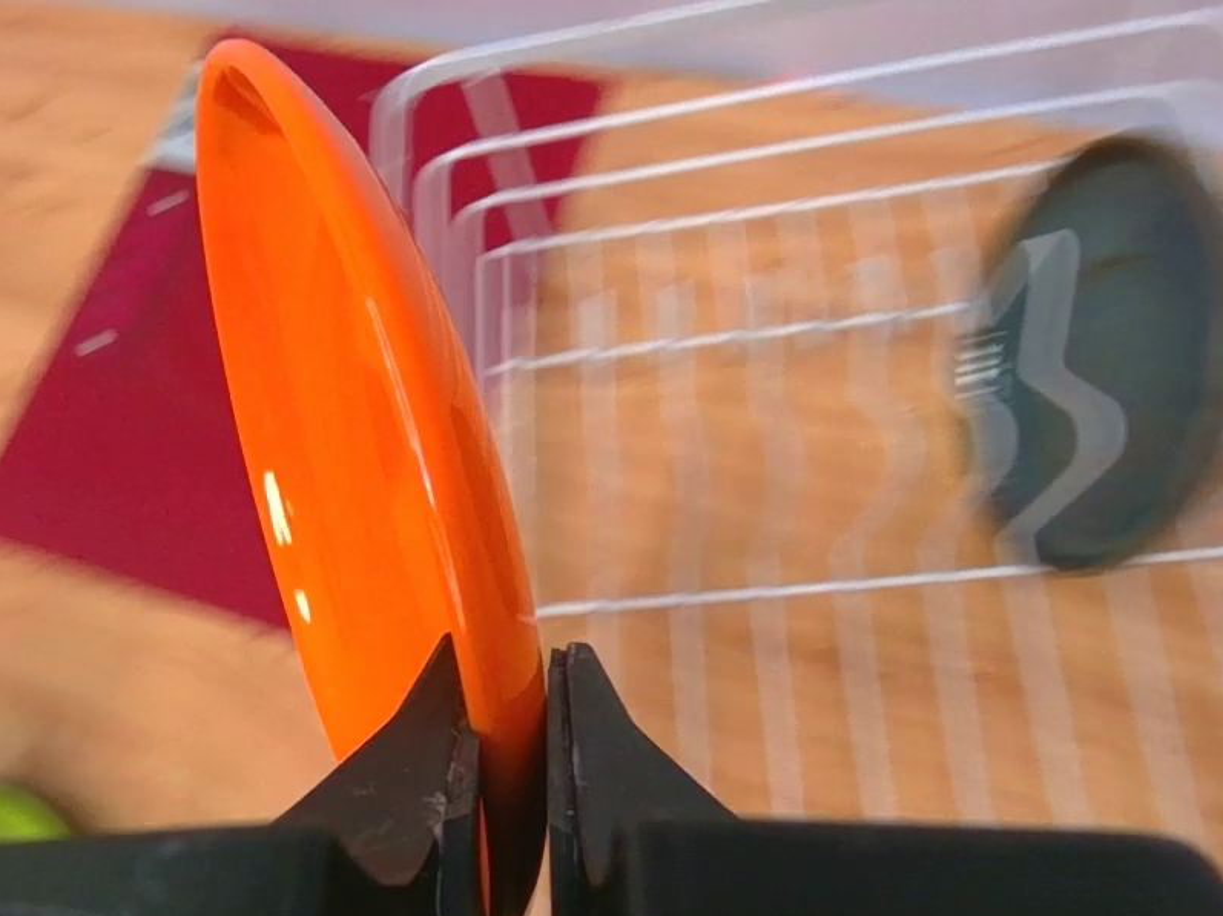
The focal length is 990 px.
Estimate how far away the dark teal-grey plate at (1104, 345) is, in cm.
30.8
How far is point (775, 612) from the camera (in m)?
0.39
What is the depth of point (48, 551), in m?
0.47
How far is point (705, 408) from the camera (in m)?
0.42
